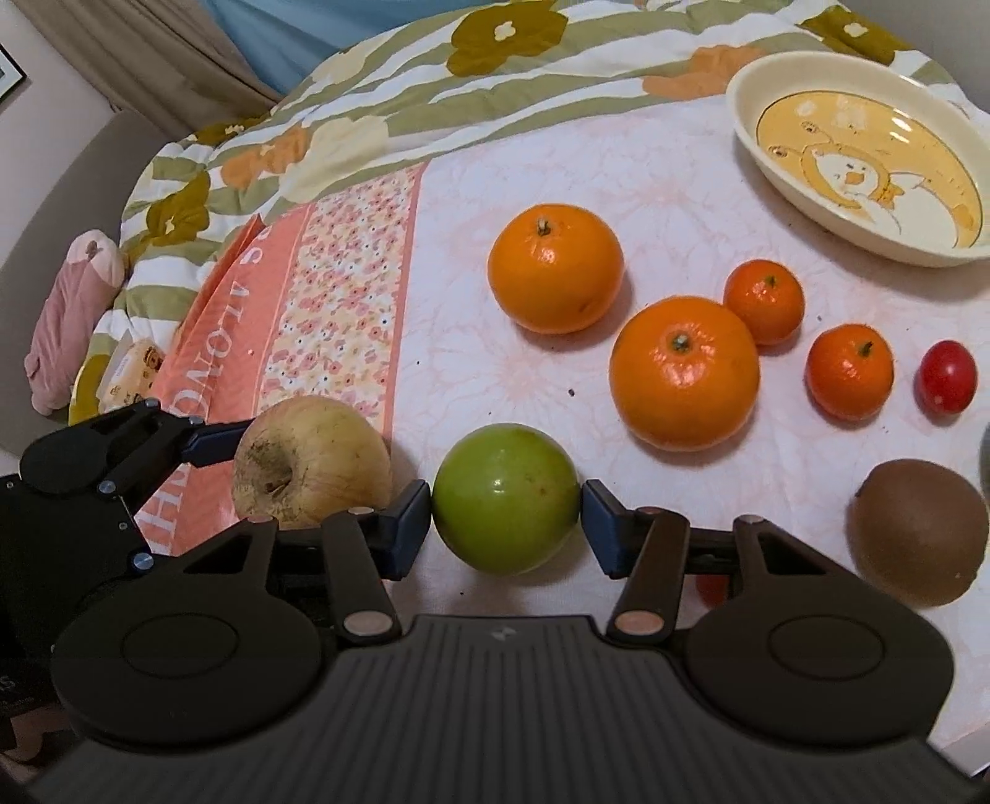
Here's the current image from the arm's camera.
I'm about to grab the green apple. How wide is it? about 0.043 m
